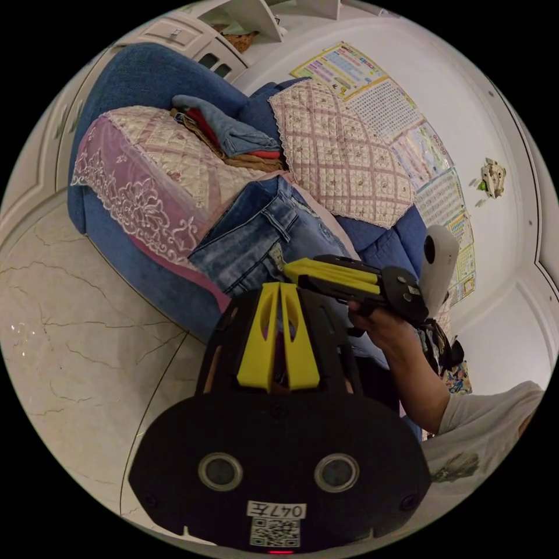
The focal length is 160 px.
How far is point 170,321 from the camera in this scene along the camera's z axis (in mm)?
566

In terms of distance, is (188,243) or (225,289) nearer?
(225,289)

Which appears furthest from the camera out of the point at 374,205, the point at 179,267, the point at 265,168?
the point at 374,205

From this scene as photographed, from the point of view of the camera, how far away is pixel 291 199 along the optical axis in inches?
18.42

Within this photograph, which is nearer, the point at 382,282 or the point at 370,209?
the point at 382,282

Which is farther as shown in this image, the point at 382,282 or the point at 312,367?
the point at 382,282

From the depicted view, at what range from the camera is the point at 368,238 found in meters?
0.838

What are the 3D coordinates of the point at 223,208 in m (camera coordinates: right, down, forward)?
(-0.094, -0.118, 0.233)

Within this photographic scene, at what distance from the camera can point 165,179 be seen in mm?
185

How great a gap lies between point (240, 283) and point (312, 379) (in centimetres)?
15.1

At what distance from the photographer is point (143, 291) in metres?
0.430

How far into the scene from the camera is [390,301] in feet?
0.440

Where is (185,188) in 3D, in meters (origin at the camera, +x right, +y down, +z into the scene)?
(-0.151, -0.148, 0.203)

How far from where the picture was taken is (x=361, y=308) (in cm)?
15.4

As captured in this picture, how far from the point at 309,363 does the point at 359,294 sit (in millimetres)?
97

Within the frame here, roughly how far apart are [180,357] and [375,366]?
65.1cm

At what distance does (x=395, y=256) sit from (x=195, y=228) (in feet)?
3.436

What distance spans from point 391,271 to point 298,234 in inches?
7.20

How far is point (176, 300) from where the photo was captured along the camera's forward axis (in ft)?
1.296

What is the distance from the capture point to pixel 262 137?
0.415 metres

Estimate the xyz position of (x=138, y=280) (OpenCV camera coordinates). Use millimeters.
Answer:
(-450, -10, 392)

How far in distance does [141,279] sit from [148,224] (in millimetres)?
277

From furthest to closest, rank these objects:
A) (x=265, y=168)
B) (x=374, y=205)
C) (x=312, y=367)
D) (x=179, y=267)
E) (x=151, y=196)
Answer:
1. (x=374, y=205)
2. (x=265, y=168)
3. (x=179, y=267)
4. (x=151, y=196)
5. (x=312, y=367)
